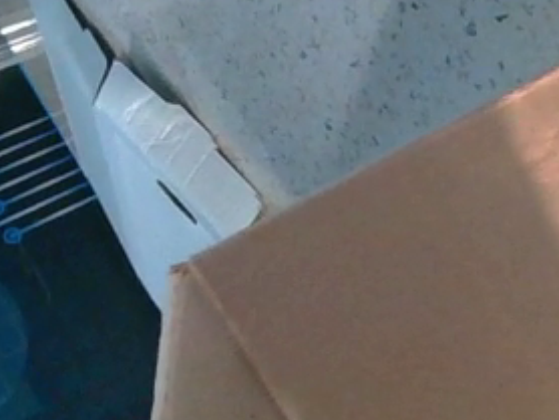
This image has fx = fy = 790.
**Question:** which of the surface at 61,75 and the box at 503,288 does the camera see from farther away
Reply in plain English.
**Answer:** The farther one is the surface at 61,75.

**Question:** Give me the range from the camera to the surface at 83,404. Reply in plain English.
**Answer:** It's about 0.80 metres away.

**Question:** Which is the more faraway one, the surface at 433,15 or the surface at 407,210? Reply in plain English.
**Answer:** The farther one is the surface at 433,15.

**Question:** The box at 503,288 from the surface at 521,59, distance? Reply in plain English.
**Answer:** Roughly 0.09 metres.

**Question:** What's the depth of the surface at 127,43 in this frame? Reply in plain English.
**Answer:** 0.46 metres from the camera.

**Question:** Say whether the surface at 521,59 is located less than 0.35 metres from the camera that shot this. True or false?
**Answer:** True

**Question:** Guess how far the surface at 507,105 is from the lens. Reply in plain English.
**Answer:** Approximately 0.11 metres.

